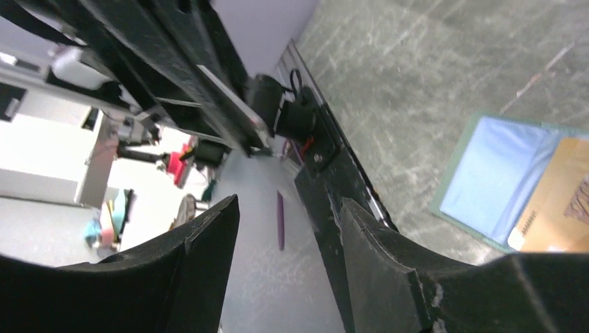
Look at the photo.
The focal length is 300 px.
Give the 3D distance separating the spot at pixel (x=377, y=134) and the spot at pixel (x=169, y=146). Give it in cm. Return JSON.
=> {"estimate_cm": 123.4}
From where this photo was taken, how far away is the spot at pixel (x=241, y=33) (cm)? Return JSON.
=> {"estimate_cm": 68.2}
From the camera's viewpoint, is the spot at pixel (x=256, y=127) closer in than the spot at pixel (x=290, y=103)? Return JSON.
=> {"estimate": true}
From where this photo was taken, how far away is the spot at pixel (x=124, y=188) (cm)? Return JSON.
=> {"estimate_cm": 300.1}
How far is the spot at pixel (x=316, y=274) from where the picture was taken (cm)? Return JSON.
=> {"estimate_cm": 42.4}
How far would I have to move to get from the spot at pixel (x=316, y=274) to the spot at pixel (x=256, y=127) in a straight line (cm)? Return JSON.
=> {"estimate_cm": 33.2}
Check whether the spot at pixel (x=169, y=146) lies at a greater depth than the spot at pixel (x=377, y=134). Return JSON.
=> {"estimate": true}
